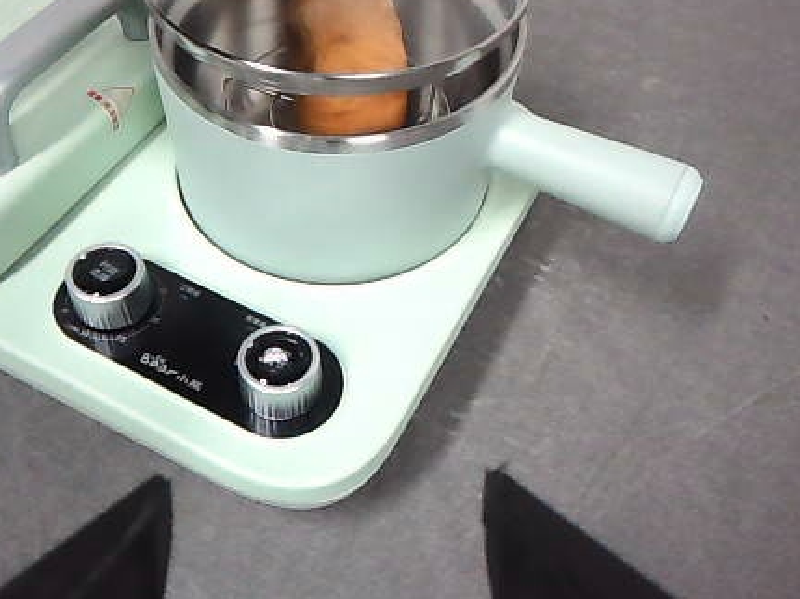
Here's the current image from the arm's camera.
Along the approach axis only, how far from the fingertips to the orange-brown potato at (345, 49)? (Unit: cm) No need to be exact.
about 25 cm

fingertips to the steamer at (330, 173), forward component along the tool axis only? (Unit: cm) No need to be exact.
about 21 cm

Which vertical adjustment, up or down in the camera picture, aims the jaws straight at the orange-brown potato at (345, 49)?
up

